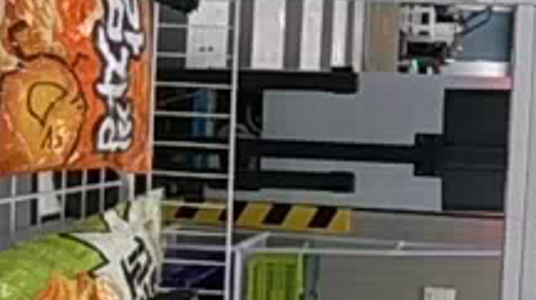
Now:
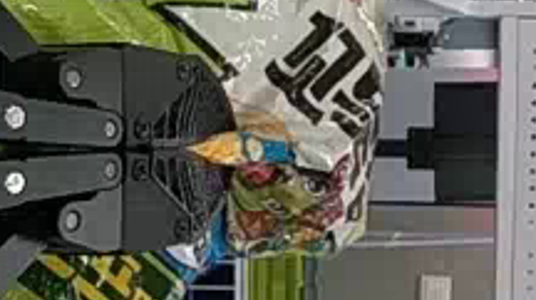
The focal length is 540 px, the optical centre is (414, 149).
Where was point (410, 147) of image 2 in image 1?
[417, 153]
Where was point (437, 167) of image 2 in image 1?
[445, 175]
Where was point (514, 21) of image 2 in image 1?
[532, 10]
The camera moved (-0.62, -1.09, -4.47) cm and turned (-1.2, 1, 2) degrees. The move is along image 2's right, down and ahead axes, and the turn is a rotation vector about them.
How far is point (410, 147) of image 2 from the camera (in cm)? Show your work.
Match in image 1: (417, 153)
Lens distortion: small
With the camera's turn undone = (417, 153) rotated by (1.2, -1, -2) degrees = (408, 142)
Parallax in y = 142 − 147 = -5 px, too small to triangulate
Depth by eye ≈ 142.9 cm
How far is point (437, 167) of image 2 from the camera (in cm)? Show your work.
Match in image 1: (445, 175)
Lens distortion: small
With the camera's turn undone = (445, 175) rotated by (1.2, -1, -2) degrees = (436, 163)
Parallax in y = 163 − 167 = -4 px, too small to triangulate
Depth by eye ≈ 146.7 cm
